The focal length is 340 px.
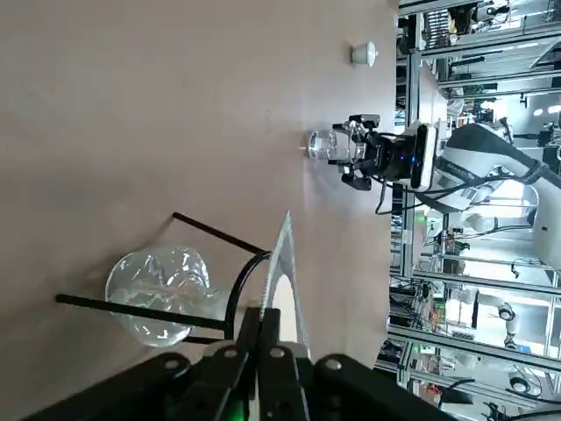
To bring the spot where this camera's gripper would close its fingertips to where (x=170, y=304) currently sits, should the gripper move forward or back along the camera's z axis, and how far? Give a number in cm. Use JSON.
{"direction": "forward", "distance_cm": 8.8}

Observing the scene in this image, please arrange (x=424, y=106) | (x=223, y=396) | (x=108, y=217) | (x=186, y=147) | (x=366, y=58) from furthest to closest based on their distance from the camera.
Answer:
1. (x=424, y=106)
2. (x=366, y=58)
3. (x=186, y=147)
4. (x=108, y=217)
5. (x=223, y=396)

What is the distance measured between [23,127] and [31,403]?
0.18 metres

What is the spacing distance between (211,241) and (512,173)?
0.57 metres

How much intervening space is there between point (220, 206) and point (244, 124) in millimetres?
107

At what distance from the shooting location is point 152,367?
100 millimetres

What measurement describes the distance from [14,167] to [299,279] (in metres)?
0.45

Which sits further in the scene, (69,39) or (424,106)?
(424,106)

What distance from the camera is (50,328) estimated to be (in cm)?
22.7

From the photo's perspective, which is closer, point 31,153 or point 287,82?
point 31,153

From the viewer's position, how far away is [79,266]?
24.1 cm

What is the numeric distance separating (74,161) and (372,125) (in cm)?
49.5

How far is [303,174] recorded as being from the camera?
0.57 meters

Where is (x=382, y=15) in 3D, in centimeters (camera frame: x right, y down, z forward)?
(29.3, -58.3, 98.3)

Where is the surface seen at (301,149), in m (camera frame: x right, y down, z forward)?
(0.033, -0.107, 0.556)

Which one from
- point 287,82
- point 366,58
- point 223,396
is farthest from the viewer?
point 366,58

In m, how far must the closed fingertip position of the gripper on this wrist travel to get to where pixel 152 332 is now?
0.13

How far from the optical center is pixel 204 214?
35.7 cm

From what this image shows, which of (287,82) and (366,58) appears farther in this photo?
(366,58)

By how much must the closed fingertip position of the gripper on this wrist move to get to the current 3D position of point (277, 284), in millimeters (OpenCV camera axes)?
(6, -13, 28)

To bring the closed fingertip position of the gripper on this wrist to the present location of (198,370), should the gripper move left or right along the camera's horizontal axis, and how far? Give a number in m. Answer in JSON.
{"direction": "left", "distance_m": 0.017}

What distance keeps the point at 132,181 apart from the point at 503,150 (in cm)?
62.4

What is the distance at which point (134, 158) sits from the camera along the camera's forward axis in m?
0.28

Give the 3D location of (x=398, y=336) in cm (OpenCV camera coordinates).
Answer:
(51.5, 53.5, 149.7)

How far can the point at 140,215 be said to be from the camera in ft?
0.94

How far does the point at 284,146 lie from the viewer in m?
0.50

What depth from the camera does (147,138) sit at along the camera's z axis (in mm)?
287
